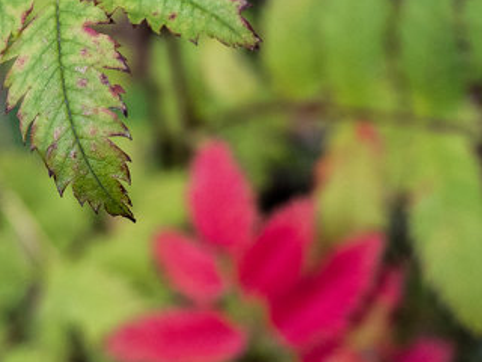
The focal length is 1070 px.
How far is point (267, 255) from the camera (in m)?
0.25
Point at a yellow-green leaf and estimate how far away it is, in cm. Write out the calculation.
Position in the image: (454, 225)
Edges: (434, 131), (478, 332)
Size in pixels = √((478 - 434)² + (332 - 131)²) = 206 px
Physical size ≈ 4.5 cm
Distance from the camera = focal length · physical size / size in pixels = 1070 · 4.5 / 206 = 23.4 cm
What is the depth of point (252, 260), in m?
0.25
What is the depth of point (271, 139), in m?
0.31
